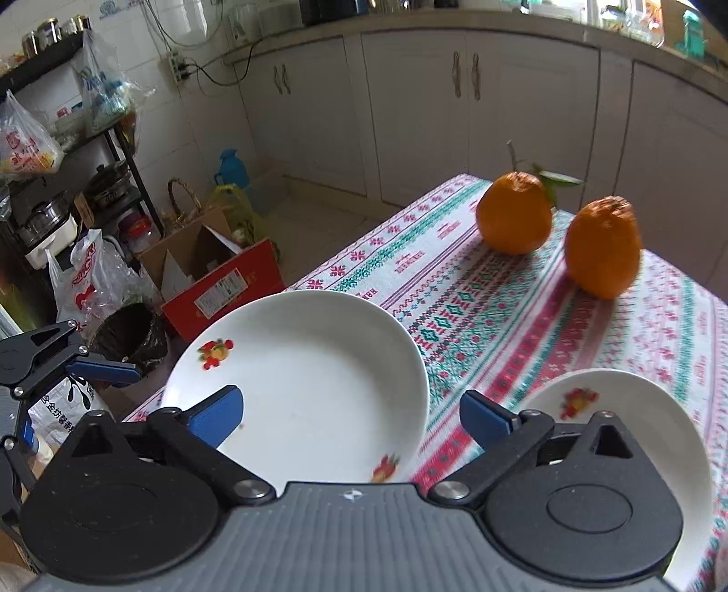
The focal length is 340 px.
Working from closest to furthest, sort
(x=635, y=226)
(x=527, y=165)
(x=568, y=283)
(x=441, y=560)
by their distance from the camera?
1. (x=441, y=560)
2. (x=635, y=226)
3. (x=568, y=283)
4. (x=527, y=165)

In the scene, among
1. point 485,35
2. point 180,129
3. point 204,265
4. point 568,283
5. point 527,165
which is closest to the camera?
point 568,283

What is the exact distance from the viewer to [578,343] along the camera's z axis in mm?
231

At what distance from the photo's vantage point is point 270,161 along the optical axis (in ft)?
5.442

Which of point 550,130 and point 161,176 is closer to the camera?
point 550,130

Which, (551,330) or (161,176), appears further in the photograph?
(161,176)

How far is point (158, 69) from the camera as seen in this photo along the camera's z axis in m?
1.056

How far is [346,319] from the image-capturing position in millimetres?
246

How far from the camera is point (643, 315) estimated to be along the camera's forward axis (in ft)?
0.774

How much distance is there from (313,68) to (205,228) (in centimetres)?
75.7

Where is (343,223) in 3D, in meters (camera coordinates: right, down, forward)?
(-0.044, -0.389, 1.442)

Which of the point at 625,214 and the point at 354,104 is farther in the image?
the point at 354,104

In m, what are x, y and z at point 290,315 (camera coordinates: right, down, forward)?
(-0.048, 0.002, 0.260)

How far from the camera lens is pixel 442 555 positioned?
4.1cm

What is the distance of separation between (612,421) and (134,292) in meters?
1.149

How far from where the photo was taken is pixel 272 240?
1434mm

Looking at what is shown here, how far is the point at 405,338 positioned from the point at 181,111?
1.664 metres

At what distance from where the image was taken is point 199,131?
137.8cm

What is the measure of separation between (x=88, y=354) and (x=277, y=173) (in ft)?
5.294

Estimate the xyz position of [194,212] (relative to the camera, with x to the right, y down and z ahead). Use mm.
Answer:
(-665, -421, 1267)

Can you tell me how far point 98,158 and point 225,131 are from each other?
0.673 metres

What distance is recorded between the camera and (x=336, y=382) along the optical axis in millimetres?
241

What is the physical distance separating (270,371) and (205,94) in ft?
5.451
